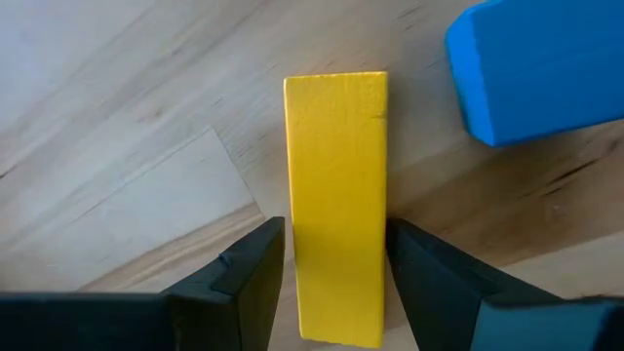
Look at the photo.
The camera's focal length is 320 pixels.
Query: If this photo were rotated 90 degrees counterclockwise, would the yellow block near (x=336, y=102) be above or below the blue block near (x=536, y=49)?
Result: below
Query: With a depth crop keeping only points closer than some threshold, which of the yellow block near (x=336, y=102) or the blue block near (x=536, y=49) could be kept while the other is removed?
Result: the blue block
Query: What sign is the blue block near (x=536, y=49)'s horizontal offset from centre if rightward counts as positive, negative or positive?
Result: positive
